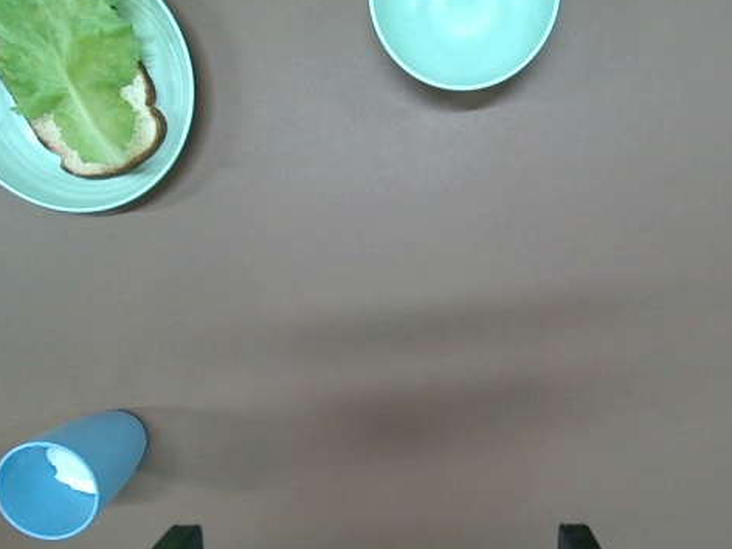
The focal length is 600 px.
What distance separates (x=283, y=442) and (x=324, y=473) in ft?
0.157

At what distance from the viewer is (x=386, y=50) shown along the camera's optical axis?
0.494m

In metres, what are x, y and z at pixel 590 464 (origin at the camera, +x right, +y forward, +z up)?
(0.202, 0.517, -0.172)

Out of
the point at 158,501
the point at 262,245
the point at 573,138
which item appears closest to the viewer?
the point at 573,138

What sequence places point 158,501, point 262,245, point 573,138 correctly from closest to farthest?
1. point 573,138
2. point 262,245
3. point 158,501

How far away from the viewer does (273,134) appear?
51.2 cm

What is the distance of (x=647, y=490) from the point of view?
0.514 metres

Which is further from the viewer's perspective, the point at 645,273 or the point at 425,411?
the point at 425,411

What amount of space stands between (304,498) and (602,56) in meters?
0.461

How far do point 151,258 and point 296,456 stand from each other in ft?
0.714

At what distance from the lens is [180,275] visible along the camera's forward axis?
538mm

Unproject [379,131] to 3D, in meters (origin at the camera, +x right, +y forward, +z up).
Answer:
(0.012, 0.502, 0.117)

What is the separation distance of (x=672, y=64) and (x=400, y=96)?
0.716 feet

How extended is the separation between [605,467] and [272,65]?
45.0cm

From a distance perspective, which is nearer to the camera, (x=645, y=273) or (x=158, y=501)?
(x=645, y=273)

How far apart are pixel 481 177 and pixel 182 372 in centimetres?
31.4

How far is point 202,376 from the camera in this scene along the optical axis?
1.798 feet

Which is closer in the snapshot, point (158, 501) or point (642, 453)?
point (642, 453)

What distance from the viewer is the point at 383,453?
1.765ft

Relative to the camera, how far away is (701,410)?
19.66 inches

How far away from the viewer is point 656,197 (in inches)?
18.95

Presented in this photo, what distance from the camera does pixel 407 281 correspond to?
515 mm

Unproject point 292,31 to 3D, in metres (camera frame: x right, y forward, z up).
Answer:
(-0.058, 0.500, 0.194)
